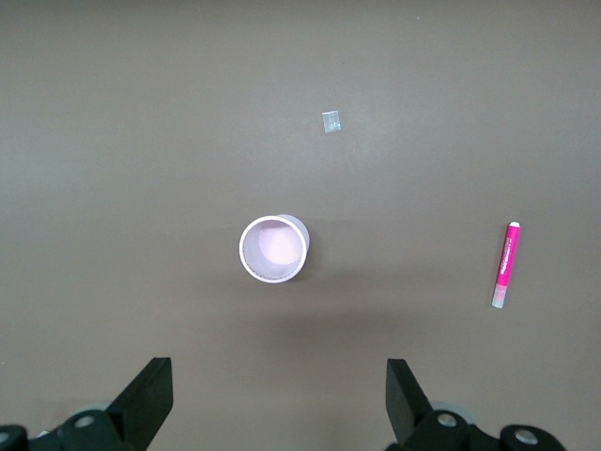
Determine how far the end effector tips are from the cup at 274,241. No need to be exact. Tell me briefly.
0.41 m away.
